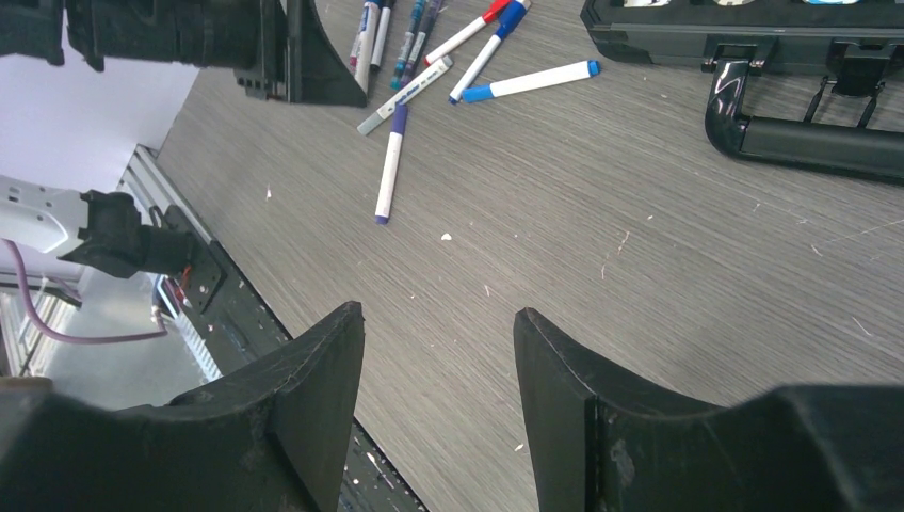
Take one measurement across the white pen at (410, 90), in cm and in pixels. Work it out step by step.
Real size ≈ 12.1 cm
Endpoints: (359, 131), (450, 59)
Size in the image = √((450 − 359)² + (131 − 59)²) = 116 px
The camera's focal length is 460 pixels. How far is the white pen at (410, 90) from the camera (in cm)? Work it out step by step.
Depth = focal length × real size ÷ size in the image = 460 × 12.1 ÷ 116 = 48.0 cm
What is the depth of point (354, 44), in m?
0.534
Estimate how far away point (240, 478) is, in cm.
6.1
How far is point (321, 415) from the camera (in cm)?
9.9
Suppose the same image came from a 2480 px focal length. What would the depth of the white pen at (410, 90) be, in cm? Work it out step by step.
Depth = focal length × real size ÷ size in the image = 2480 × 12.1 ÷ 116 = 258.7 cm
